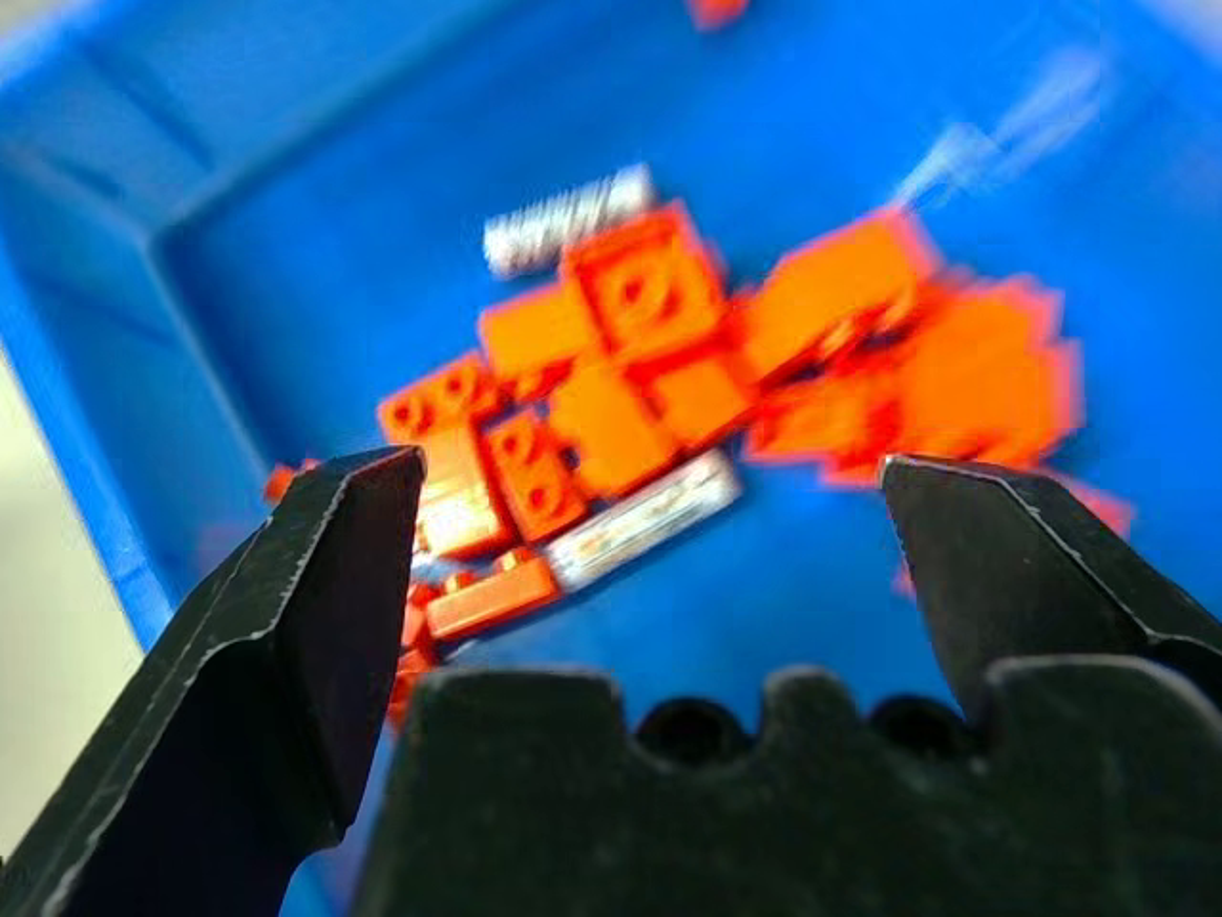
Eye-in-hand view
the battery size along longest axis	48 mm.
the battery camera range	173 mm.
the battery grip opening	13 mm.
